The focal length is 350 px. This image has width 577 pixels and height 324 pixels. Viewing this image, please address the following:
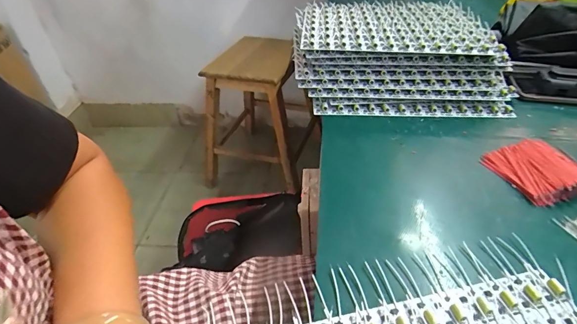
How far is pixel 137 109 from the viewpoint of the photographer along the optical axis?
1.774m

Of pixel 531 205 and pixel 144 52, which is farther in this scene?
pixel 144 52

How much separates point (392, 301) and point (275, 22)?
1271 mm

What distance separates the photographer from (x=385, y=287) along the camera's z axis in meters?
0.279

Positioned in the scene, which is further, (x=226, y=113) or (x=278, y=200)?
(x=226, y=113)

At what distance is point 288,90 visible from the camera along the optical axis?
1.451 metres

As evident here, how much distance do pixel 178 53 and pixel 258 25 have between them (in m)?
0.427

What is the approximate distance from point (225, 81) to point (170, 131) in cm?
72.5

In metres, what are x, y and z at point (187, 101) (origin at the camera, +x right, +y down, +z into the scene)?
(-0.480, -0.290, 1.714)

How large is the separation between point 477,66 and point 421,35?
0.313 ft

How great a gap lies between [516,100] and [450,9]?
23.5 cm

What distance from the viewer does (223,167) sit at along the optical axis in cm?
145.4

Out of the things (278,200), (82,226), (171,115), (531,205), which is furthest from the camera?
(171,115)

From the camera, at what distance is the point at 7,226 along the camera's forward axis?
205 millimetres

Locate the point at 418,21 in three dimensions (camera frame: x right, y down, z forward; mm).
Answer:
(218, -234, 582)

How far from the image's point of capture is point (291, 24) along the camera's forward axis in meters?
1.321

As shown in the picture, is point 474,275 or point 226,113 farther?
point 226,113

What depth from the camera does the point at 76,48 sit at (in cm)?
161.2

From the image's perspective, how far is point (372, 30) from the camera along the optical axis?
553 millimetres

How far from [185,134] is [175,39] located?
0.438 metres

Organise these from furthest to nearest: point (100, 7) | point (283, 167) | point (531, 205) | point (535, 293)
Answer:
point (100, 7)
point (283, 167)
point (531, 205)
point (535, 293)

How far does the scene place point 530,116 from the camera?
1.643 ft

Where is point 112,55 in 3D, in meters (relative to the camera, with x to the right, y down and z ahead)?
(-0.788, -0.480, 1.644)
